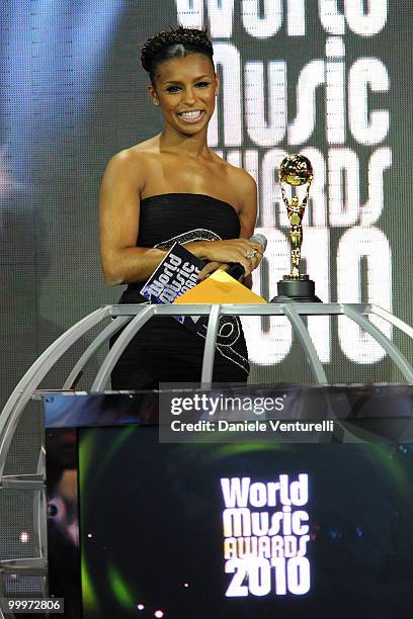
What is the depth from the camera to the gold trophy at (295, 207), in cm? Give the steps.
Edges: (296, 154), (295, 302)
True span across the view ≈ 28.1 cm
Apparent span = √((296 − 295)² + (302 − 154)²) = 148 px
Focal length ≈ 3360 px
Distance from the camera = focal length × true span ÷ apparent span = 3360 × 28.1 ÷ 148 = 637.9 cm
